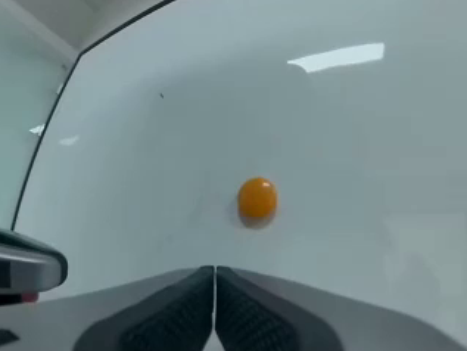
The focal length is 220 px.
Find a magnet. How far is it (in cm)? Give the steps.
Position in the image: (257, 199)
Edges: (258, 177), (258, 220)
Apparent size = 220 − 177 = 43 px
True size ≈ 3.2 cm
Distance = focal length × true size ÷ apparent size = 220 × 3.2 ÷ 43 = 16.4 cm
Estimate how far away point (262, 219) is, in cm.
16.3
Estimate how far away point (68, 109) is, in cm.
44.1
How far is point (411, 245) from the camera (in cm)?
10.9
